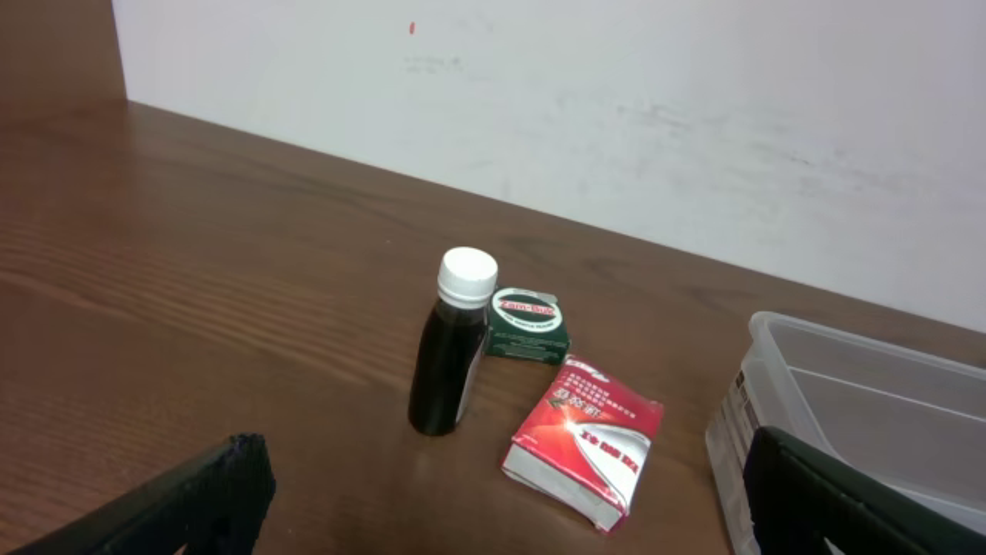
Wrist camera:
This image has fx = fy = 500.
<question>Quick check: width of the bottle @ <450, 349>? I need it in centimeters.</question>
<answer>About 3.4 cm.</answer>
